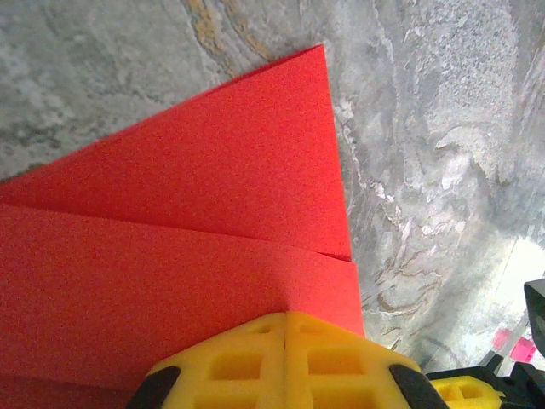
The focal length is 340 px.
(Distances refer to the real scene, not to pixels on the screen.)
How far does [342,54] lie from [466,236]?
0.15 m

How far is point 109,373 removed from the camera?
64mm

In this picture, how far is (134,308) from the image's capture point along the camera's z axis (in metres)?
0.06

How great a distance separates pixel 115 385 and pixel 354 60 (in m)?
0.09

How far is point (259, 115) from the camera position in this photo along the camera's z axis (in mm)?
65

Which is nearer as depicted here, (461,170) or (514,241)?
(461,170)

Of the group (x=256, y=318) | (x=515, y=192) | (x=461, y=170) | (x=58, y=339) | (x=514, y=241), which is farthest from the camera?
(x=514, y=241)

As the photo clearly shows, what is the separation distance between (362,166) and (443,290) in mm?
130

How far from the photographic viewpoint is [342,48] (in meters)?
0.07

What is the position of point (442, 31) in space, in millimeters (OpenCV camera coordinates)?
(49, -51, 98)

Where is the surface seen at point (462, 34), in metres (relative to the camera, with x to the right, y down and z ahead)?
(0.060, -0.055, 0.106)

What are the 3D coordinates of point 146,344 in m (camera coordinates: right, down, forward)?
(-0.026, 0.028, 0.066)

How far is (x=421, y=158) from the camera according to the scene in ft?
0.38

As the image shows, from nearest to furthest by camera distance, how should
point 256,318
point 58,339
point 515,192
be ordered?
1. point 58,339
2. point 256,318
3. point 515,192

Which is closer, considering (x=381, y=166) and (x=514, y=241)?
(x=381, y=166)

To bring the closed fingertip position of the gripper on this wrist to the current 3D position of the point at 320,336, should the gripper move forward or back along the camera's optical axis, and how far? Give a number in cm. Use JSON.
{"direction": "back", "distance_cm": 1.9}

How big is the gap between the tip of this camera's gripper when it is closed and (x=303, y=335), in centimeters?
1.9

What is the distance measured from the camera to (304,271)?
9.0 centimetres

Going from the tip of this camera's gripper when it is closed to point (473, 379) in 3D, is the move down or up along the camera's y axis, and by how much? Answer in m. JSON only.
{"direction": "down", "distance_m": 0.062}

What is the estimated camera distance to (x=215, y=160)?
0.209ft

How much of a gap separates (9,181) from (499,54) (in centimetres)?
16.0

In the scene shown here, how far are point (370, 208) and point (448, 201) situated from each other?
0.06 metres

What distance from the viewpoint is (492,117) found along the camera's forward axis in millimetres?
147

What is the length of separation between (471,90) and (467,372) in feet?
0.52

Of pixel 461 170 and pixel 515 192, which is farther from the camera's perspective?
pixel 515 192

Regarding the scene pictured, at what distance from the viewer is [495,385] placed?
0.18 metres

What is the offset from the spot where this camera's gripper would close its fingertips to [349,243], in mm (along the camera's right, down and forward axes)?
(21, -24, 8)
